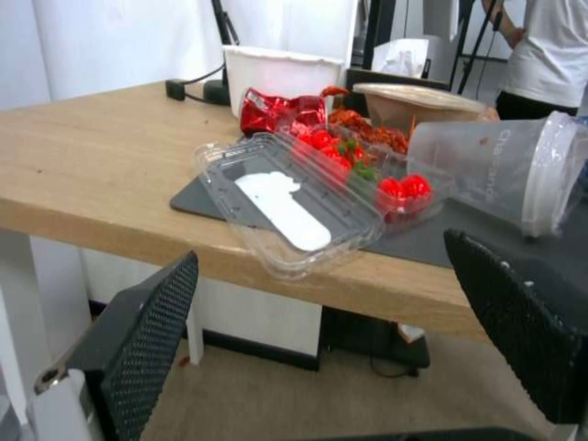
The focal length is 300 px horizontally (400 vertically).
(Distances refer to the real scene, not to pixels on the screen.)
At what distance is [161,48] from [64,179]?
0.642m

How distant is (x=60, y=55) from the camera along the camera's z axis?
33.11 inches

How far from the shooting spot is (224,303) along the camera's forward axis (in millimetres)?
1035

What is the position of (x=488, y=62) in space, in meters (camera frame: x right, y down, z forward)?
(1.484, -0.958, 2.281)

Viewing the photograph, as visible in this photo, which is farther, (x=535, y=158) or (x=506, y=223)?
(x=506, y=223)

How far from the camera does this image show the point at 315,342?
3.394ft

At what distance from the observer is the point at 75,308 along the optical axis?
104.0cm

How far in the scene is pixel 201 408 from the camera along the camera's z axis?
917 mm

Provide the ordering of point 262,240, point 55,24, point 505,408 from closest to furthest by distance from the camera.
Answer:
point 262,240 < point 55,24 < point 505,408

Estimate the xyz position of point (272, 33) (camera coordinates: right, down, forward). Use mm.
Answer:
(-59, -359, 727)

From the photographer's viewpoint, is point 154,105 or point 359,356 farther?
point 359,356

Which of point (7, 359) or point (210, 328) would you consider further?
point (210, 328)

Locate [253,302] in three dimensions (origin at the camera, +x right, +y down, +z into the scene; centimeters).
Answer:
(-14.4, 19.3, 101.6)

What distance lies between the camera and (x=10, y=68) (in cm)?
78.2

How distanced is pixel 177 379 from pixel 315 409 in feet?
1.524

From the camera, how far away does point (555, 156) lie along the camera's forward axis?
0.234 m

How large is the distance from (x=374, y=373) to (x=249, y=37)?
926 mm

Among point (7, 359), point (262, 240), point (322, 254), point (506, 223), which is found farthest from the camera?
point (7, 359)

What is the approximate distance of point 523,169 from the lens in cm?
24.3

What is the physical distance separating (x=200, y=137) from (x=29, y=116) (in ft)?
0.763

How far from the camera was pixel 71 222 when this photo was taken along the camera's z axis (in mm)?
219

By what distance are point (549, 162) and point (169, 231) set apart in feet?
0.969

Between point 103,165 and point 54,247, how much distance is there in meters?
0.865
